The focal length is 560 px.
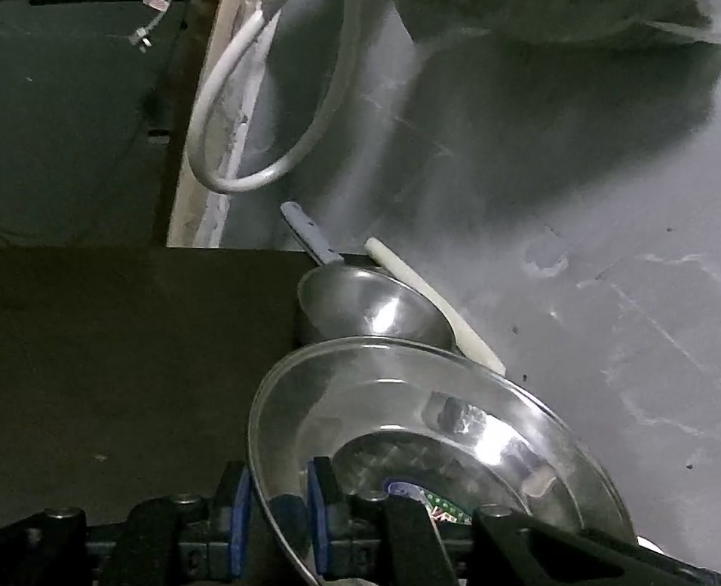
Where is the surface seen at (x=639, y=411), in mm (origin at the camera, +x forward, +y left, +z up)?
(387, -214, -84)

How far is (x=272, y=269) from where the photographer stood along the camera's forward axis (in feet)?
1.748

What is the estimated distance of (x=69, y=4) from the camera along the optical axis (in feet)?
2.599

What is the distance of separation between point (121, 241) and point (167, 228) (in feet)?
0.902

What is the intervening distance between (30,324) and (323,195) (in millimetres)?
459

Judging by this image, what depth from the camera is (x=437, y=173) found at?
57.4 centimetres

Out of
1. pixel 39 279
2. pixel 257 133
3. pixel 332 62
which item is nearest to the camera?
pixel 39 279

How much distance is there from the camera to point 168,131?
3.390 ft

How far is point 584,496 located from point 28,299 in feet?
1.273

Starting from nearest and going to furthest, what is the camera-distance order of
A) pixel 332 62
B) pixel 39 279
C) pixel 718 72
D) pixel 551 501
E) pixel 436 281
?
pixel 551 501, pixel 718 72, pixel 39 279, pixel 436 281, pixel 332 62

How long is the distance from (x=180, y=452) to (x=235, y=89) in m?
0.534

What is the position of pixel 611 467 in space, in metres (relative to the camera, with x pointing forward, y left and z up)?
(0.403, -0.203, -0.132)

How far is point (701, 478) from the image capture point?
13.29 inches

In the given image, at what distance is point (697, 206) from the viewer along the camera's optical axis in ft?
1.146

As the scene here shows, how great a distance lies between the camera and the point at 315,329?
0.389m

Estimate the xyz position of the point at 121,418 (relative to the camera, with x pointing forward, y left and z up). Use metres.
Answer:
(0.322, 0.147, -0.077)

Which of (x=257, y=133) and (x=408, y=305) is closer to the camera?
(x=408, y=305)

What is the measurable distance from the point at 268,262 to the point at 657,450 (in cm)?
38.4

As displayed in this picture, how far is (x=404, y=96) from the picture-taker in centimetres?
60.7

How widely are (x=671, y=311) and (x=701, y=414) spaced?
0.250ft

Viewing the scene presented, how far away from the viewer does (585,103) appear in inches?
16.62

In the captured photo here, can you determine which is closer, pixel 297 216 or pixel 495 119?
pixel 495 119
